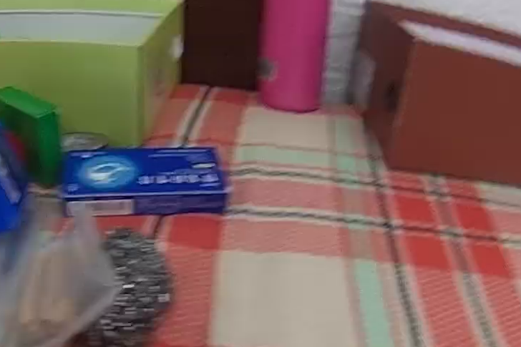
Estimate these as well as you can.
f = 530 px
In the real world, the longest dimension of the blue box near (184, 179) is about 111mm.
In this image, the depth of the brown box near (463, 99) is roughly 374mm.
